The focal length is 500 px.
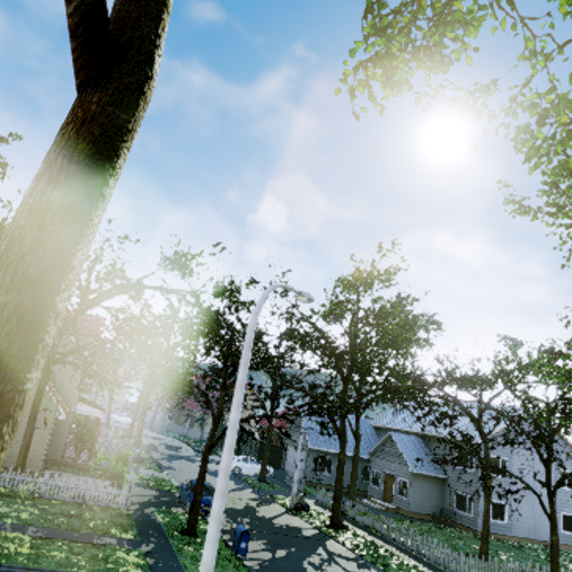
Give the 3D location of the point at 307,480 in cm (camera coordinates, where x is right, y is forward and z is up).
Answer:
(165, 4740, -1681)

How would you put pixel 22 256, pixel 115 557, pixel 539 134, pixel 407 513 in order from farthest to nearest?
1. pixel 407 513
2. pixel 115 557
3. pixel 539 134
4. pixel 22 256

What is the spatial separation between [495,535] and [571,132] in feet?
128

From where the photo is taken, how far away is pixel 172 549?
2084 cm

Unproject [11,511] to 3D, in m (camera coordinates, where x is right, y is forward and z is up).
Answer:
(-10.99, 20.49, -8.82)

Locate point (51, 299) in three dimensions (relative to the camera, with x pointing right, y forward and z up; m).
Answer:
(-2.55, 5.32, -0.12)

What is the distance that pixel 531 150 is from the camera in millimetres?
7973

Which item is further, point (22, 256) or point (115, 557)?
point (115, 557)

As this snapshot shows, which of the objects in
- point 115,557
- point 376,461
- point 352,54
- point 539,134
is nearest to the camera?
point 539,134

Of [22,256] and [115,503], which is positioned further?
[115,503]

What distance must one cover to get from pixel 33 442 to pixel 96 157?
2577cm

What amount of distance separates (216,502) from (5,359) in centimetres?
628

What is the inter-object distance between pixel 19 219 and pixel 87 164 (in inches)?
38.1

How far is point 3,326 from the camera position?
4.95m

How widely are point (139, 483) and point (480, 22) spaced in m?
31.2

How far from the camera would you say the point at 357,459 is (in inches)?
1607

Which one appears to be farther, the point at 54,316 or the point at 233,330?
the point at 233,330

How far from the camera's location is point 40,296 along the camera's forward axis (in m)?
5.22

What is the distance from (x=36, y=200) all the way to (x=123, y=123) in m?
1.44

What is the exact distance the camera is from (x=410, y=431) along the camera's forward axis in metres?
47.2

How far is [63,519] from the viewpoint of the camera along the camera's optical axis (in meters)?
21.1

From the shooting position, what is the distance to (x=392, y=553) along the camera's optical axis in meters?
28.2

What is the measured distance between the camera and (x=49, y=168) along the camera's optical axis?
550 centimetres
